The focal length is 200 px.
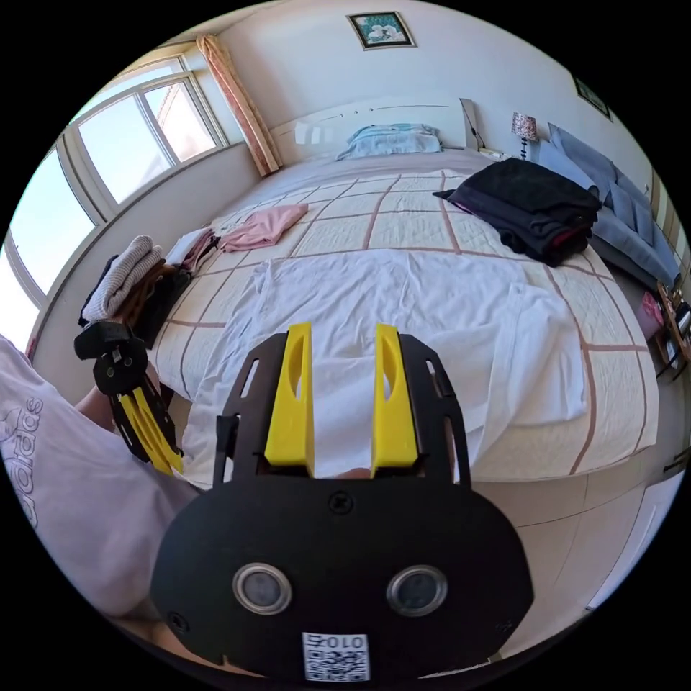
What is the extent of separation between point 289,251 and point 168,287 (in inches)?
17.90

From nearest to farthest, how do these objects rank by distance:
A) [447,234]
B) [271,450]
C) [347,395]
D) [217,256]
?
[271,450] → [347,395] → [447,234] → [217,256]

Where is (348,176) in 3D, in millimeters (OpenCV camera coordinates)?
(14, -868, 775)

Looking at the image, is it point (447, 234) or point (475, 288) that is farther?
point (447, 234)

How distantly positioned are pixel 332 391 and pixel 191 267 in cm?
73.0

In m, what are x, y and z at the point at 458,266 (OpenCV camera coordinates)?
(0.191, -0.145, 0.293)

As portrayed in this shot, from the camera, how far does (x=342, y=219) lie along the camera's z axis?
1.600 feet

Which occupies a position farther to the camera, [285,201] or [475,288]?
[285,201]

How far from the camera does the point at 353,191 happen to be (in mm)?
617

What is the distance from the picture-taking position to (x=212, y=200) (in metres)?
1.117

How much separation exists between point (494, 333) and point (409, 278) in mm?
153

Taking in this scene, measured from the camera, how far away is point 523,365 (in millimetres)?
184

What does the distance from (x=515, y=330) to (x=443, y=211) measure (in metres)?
0.402

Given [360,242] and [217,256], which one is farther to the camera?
[217,256]

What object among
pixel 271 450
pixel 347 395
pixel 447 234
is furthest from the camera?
pixel 447 234

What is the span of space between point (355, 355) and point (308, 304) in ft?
0.427

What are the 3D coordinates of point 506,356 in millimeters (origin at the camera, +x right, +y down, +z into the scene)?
(195, 5, 199)

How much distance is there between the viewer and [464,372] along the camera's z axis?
210mm

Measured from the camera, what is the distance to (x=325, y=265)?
371mm

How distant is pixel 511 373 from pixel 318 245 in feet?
1.478

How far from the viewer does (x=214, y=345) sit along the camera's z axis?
0.358m

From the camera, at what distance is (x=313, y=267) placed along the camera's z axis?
380 millimetres

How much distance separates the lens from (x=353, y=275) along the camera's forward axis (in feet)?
1.099
